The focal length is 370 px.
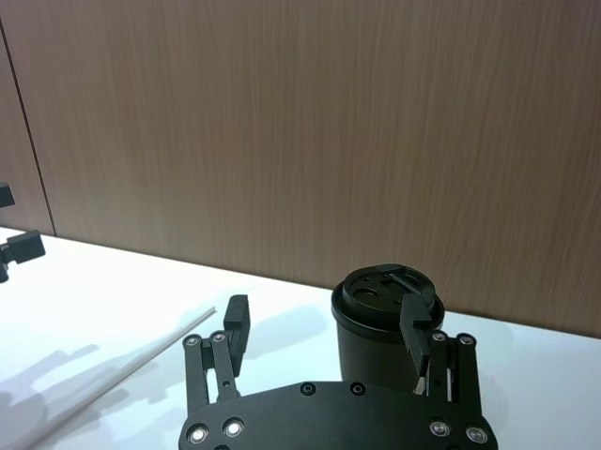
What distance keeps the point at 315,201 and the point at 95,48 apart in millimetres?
349

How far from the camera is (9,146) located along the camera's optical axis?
58.7cm

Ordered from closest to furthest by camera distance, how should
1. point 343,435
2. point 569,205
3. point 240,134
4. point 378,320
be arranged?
point 343,435, point 378,320, point 569,205, point 240,134

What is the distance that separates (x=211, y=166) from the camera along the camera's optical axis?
484mm

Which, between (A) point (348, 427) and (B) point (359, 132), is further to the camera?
(B) point (359, 132)

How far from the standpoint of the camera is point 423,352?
14.2 cm

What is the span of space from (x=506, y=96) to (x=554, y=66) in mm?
43

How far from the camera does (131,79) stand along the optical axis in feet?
1.554

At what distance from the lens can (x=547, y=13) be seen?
0.320 m

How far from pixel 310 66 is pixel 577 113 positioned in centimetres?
26.4

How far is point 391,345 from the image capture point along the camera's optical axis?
26.3cm

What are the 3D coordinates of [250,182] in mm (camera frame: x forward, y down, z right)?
(475, -55, -67)

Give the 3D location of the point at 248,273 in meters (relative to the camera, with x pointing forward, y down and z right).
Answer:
(0.531, 0.069, -0.077)

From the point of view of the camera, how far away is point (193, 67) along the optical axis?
0.442 m

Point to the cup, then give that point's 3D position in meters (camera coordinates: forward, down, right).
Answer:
(380, 295), at (0.284, 0.054, 0.061)

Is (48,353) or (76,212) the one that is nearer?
(48,353)

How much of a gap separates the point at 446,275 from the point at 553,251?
112 millimetres

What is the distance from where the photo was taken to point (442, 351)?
0.462ft
